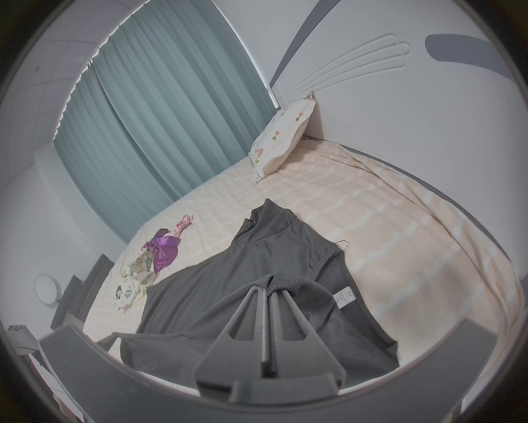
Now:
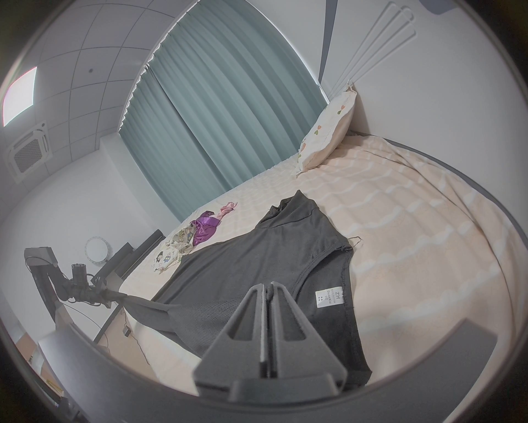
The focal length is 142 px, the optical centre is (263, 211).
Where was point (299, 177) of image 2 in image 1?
[260, 183]
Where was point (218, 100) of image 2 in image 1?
[161, 102]
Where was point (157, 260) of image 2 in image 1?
[118, 297]
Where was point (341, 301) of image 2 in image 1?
[354, 298]
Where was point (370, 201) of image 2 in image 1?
[342, 205]
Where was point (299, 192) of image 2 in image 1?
[268, 200]
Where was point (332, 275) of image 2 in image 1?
[334, 279]
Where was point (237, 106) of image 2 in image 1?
[182, 109]
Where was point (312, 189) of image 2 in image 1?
[280, 196]
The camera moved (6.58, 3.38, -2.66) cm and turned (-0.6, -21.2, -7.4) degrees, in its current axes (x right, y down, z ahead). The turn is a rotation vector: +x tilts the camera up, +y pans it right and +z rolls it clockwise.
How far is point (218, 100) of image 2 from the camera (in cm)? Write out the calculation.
In image 1: (161, 102)
Lens distortion: too large to triangulate
Depth ≈ 134.4 cm
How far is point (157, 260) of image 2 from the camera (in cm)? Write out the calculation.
In image 1: (118, 297)
Lens distortion: too large to triangulate
Depth ≈ 62.1 cm
